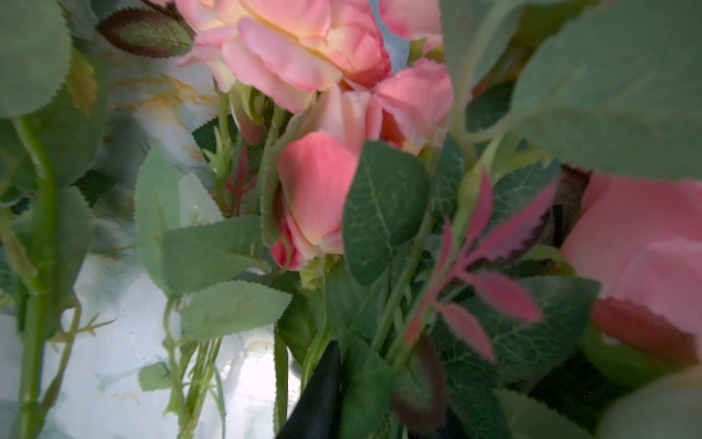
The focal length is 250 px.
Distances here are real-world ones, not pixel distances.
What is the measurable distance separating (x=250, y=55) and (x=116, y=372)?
166 mm

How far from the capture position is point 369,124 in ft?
0.276

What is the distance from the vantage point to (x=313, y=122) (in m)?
0.084

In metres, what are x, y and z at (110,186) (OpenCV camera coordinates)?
(-0.132, -0.014, 0.127)

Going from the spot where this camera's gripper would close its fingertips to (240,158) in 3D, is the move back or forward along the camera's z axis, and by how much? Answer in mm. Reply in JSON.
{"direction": "forward", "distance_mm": 23}

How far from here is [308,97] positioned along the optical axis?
9.1 cm

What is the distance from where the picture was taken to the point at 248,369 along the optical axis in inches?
5.27

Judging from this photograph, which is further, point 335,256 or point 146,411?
point 146,411

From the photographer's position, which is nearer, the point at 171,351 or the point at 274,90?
the point at 274,90

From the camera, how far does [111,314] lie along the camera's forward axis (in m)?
0.131

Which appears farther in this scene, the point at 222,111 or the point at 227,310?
the point at 222,111

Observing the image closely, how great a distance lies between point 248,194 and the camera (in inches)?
4.69

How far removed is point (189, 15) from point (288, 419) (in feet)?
0.423

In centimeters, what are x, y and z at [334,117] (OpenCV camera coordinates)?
(-1.0, -3.0, 8.2)

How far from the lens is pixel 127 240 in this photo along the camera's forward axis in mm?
130

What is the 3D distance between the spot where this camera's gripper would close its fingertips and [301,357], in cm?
3.9

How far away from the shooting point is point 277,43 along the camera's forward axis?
0.276ft

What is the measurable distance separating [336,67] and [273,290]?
83mm

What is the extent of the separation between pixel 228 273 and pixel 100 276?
95mm

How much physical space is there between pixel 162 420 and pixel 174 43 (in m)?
0.180

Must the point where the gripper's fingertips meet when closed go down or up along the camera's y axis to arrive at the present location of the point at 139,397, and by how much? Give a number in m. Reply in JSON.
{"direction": "down", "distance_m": 0.041}

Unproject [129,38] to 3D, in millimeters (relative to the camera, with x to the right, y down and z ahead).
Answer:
(-105, -73, 108)

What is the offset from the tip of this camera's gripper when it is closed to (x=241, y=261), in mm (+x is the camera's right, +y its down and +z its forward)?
(-49, -34, 1)

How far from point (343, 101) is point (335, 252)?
0.161 feet

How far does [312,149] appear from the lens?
78 mm
